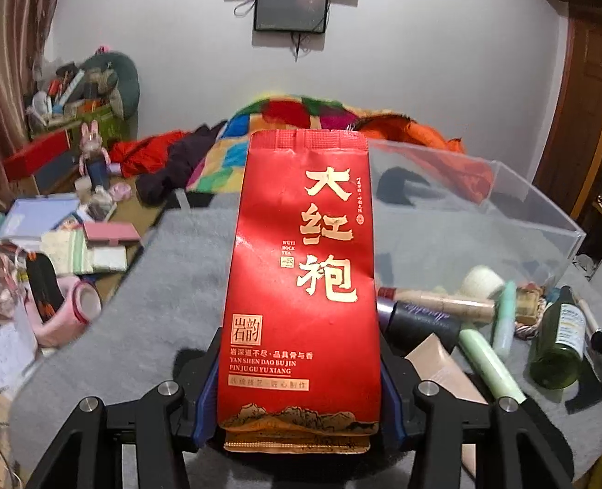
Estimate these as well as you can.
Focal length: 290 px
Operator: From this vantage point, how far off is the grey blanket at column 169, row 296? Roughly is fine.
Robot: 19 centimetres
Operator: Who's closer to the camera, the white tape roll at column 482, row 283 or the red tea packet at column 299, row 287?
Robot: the red tea packet
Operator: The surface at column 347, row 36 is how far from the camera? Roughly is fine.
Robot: 135 centimetres
